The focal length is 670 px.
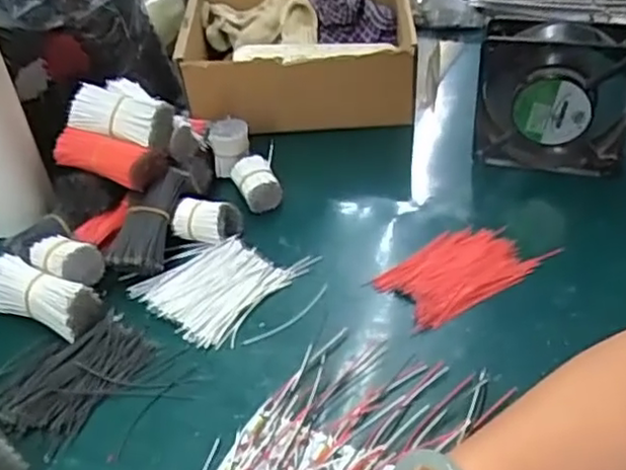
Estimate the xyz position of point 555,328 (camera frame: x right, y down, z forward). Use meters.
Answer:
(0.164, 0.063, 0.449)

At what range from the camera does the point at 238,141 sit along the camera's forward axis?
584mm

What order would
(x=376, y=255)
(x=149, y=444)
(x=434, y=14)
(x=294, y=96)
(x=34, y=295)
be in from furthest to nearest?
(x=434, y=14) → (x=294, y=96) → (x=376, y=255) → (x=34, y=295) → (x=149, y=444)

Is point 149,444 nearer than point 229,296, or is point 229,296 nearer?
point 149,444

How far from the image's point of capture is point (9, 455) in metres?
0.377

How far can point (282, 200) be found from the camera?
0.573m

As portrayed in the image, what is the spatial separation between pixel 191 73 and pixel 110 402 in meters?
0.310

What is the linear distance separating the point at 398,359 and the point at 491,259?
11.4 centimetres

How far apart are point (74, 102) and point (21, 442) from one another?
276mm

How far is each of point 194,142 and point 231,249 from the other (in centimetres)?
10.6

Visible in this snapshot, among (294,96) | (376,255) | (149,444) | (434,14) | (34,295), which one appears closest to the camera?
(149,444)

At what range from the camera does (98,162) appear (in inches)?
20.43

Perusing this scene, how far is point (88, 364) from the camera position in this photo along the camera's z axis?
0.446m

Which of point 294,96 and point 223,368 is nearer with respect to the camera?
point 223,368

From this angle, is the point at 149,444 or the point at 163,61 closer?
the point at 149,444

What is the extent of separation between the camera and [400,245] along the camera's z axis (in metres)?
0.527

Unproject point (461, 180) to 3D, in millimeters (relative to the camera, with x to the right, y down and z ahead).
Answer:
(128, -47, 581)

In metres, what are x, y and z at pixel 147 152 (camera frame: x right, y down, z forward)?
(-0.125, -0.062, 0.508)

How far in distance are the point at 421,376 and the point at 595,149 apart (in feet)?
0.860

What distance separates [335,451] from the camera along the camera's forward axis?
388 mm

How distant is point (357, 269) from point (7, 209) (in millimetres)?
289

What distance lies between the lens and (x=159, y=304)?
19.40 inches

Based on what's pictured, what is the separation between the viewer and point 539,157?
57.6 centimetres
